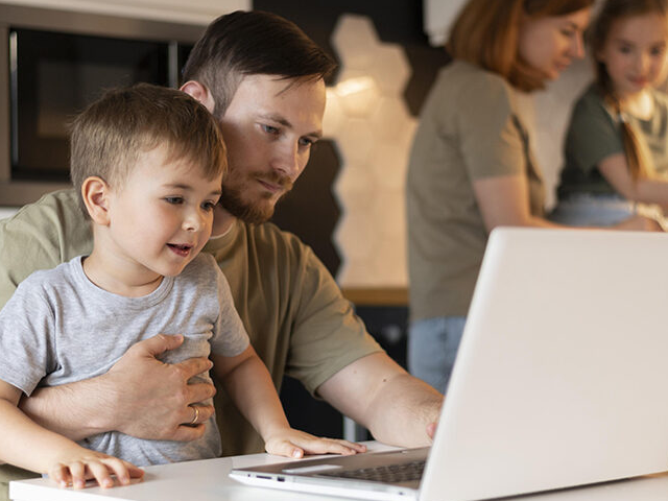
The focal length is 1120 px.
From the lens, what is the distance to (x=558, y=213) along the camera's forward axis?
334 centimetres

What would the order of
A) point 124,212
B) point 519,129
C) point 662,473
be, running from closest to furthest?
point 662,473
point 124,212
point 519,129

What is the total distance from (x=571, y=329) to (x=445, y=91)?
179cm

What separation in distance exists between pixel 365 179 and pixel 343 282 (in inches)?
13.4

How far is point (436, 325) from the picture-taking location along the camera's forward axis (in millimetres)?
2553

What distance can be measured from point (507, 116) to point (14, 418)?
1.64m

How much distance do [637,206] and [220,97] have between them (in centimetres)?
194

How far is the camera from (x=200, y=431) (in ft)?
3.90

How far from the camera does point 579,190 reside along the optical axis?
3.30 m

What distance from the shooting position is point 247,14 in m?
1.45

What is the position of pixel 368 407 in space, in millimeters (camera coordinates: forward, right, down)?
(1369, 43, 192)

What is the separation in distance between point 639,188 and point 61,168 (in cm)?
153

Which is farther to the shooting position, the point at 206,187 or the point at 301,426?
the point at 301,426

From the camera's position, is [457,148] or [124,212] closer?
[124,212]

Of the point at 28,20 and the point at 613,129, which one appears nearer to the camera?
the point at 28,20

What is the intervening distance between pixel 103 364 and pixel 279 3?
7.74ft

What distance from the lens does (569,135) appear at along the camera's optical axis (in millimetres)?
3336

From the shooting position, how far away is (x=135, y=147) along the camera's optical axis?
1155 mm

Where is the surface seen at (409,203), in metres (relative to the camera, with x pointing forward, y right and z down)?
(2.67, 0.18, -0.11)

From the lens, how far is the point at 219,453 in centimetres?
124

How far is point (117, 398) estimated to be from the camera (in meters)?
1.10

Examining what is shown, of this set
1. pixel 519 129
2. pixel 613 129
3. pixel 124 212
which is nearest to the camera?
pixel 124 212

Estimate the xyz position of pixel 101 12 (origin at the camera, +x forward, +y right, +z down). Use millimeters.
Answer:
(2773, -572, -587)
